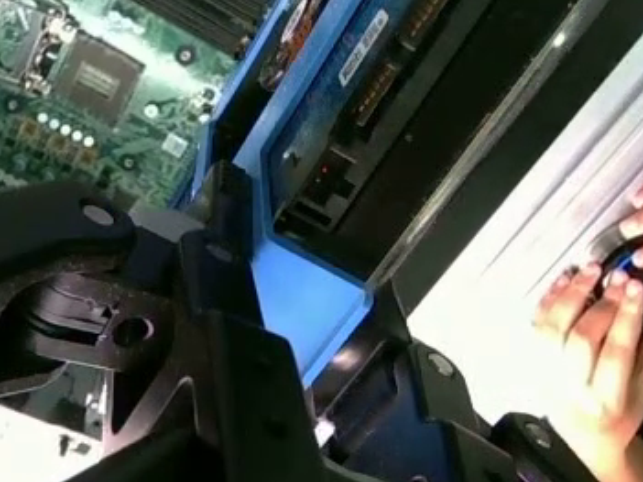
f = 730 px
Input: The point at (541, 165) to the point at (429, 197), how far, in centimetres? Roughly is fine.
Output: 38 cm
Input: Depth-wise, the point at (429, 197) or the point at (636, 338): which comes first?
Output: the point at (429, 197)
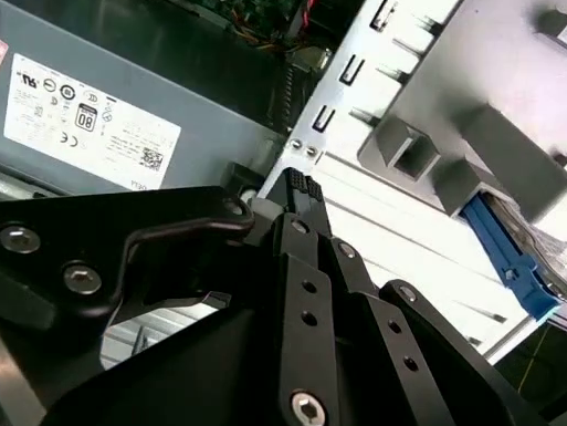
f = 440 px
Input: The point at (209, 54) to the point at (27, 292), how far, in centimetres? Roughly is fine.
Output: 21 cm
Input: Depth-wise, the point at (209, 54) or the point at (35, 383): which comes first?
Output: the point at (35, 383)
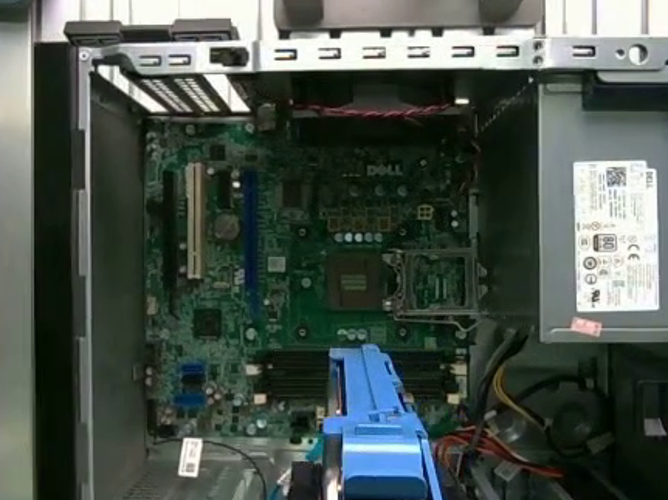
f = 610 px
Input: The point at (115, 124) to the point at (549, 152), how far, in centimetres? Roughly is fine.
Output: 27 cm
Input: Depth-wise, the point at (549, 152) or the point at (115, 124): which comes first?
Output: the point at (549, 152)
